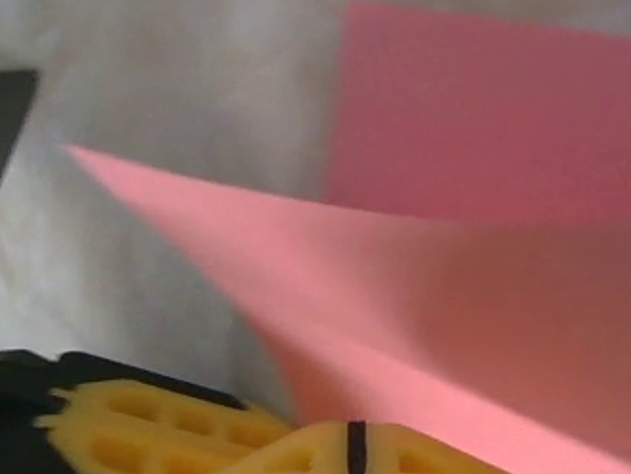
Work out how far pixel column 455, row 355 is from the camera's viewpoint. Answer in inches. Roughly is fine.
~5 in
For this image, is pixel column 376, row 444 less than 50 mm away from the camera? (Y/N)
N
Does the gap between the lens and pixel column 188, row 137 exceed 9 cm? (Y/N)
Y
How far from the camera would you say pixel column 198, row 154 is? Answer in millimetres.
~173 mm
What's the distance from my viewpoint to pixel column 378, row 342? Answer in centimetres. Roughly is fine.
~14 cm
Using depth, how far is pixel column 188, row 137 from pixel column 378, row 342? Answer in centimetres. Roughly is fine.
~7 cm
